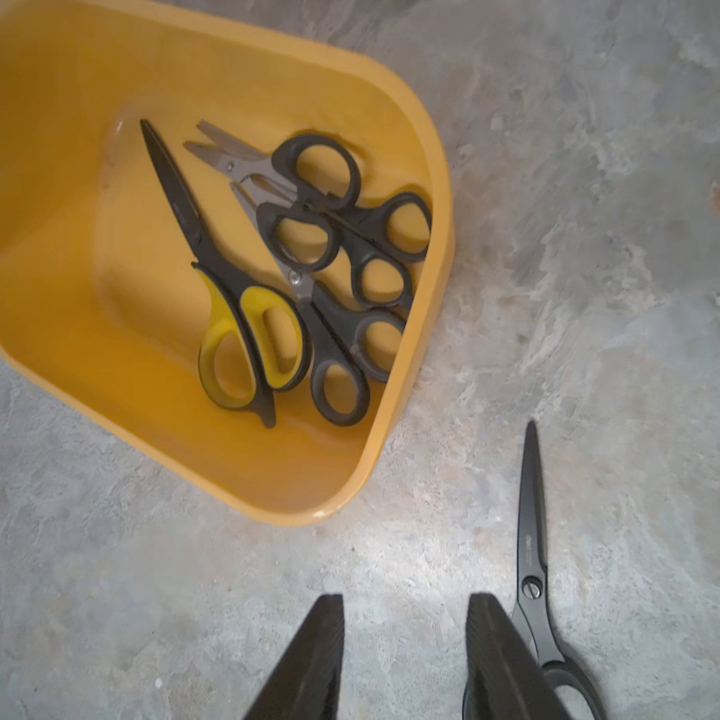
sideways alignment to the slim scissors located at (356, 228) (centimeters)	left: 3
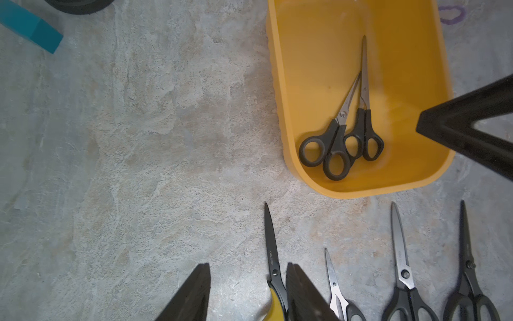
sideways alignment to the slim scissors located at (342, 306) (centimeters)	right: 11
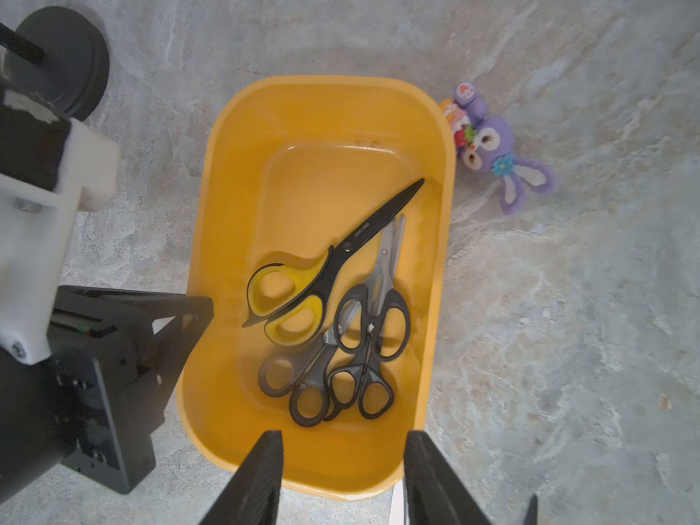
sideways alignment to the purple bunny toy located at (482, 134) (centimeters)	right: 10
